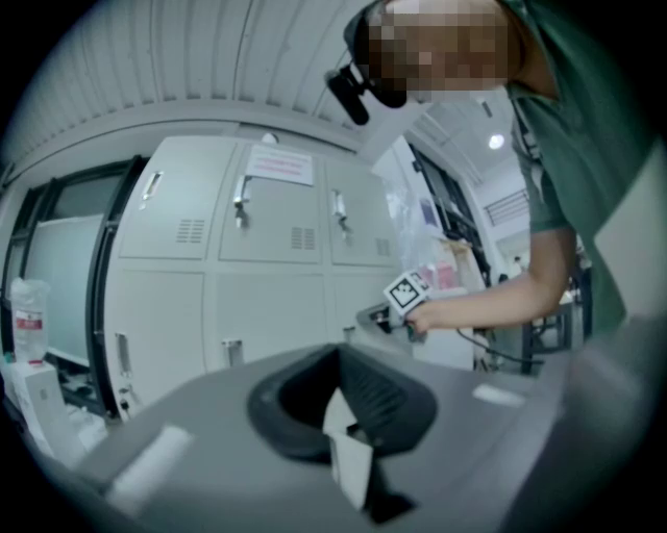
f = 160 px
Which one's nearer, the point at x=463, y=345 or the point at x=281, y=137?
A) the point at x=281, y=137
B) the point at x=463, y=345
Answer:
B)
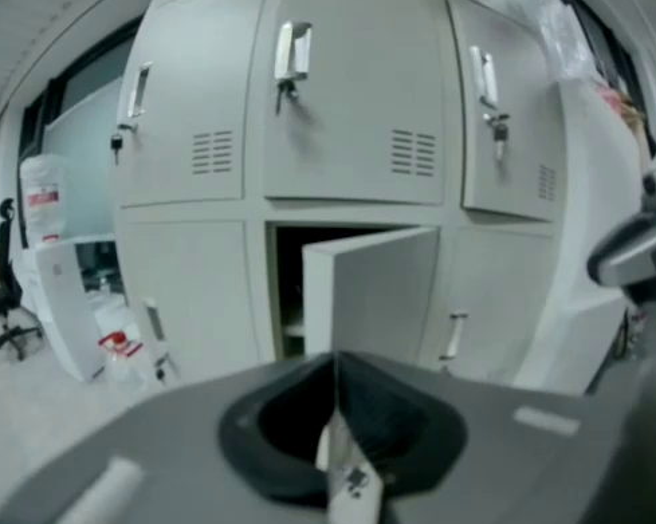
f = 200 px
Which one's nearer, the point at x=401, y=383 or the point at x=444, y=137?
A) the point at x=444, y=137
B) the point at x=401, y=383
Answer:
B)
